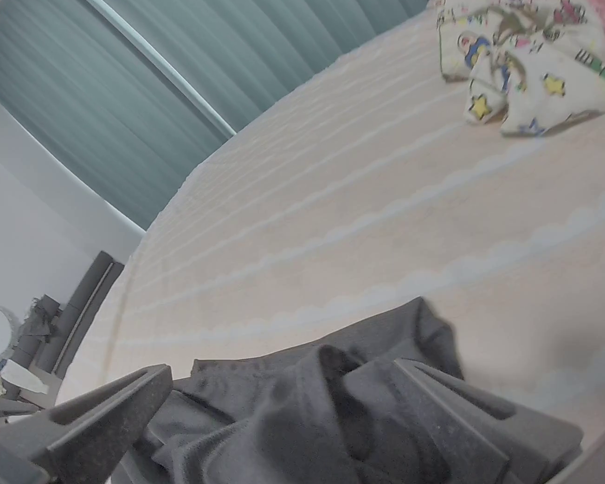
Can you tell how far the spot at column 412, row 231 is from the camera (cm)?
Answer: 17.3 centimetres
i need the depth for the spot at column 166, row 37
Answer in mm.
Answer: 1018 millimetres
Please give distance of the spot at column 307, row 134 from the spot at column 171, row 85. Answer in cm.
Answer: 141.7 centimetres
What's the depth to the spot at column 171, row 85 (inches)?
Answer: 49.3 inches
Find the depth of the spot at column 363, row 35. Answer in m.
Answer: 1.054 metres
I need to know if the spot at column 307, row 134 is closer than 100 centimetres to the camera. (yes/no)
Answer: Yes
